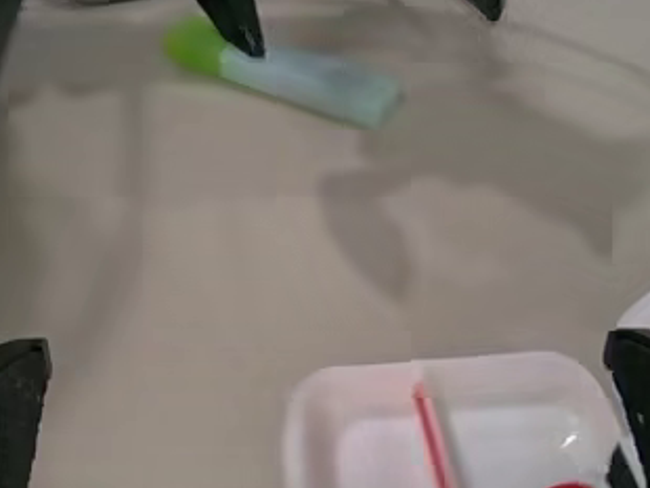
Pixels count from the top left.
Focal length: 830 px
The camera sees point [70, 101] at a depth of 37 cm.
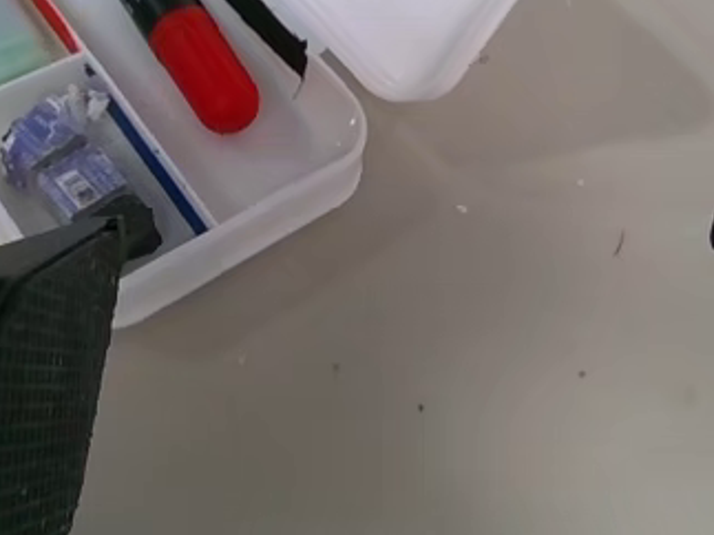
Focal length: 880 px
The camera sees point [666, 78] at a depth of 25 cm.
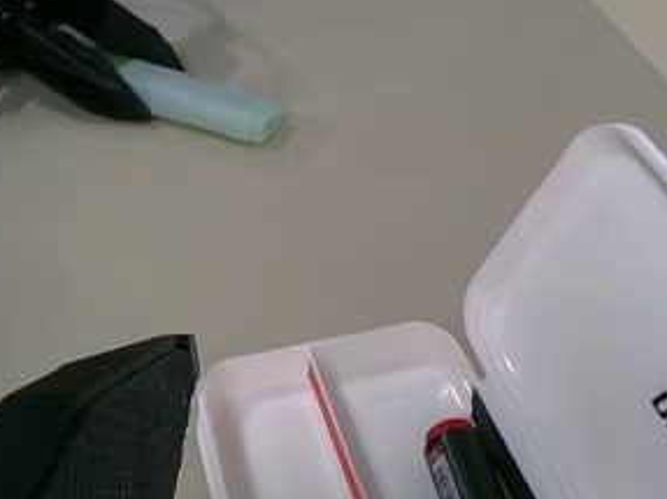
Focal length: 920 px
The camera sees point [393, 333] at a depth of 31 cm.
